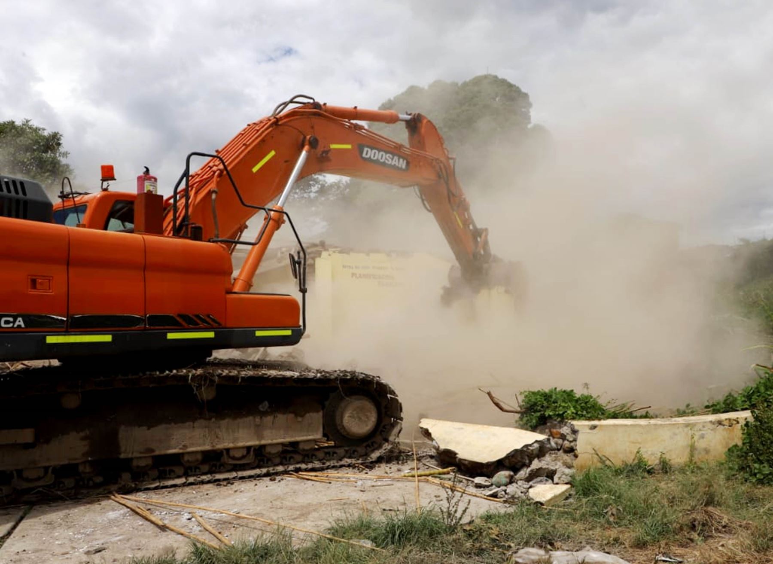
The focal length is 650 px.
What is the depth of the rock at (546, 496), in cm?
501.6
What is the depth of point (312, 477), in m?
5.699
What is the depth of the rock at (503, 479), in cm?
553.1
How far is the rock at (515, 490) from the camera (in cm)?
521.9
